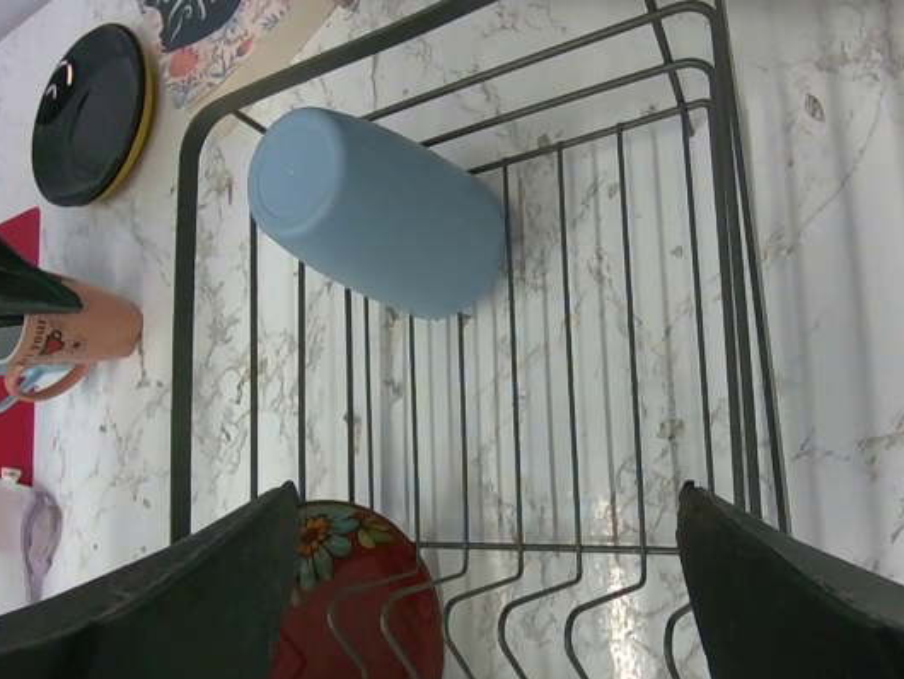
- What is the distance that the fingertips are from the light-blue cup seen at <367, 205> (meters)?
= 0.153
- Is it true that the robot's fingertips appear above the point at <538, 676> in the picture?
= yes
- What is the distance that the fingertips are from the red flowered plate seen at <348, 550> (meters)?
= 0.193
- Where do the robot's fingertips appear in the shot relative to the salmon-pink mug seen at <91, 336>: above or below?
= below
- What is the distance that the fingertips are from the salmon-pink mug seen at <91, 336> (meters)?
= 0.442
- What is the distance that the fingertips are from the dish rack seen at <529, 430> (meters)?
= 0.193
